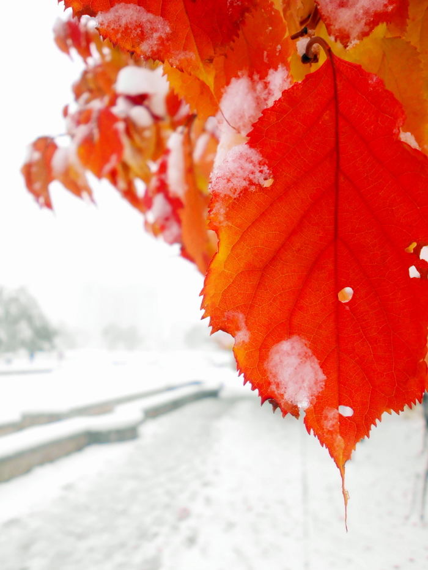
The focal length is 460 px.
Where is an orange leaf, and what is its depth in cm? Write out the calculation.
Pixel: (194, 214)
Edges: (186, 129), (203, 274)
Size in the image = sqrt((203 - 186)^2 + (274 - 129)^2) = 146 px
True size: about 6.7 cm
Distance from the camera = focal length * true size / size in the image = 460 * 6.7 / 146 = 21.1 cm
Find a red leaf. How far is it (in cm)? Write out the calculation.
Pixel: (40, 169)
Edges: (40, 205), (41, 137)
Size in the image = sqrt((41 - 40)^2 + (205 - 137)^2) = 68 px
True size: about 4.5 cm
Distance from the camera = focal length * true size / size in the image = 460 * 4.5 / 68 = 30.4 cm
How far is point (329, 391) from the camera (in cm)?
10.1
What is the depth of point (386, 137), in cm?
10.1
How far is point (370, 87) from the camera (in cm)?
10.1
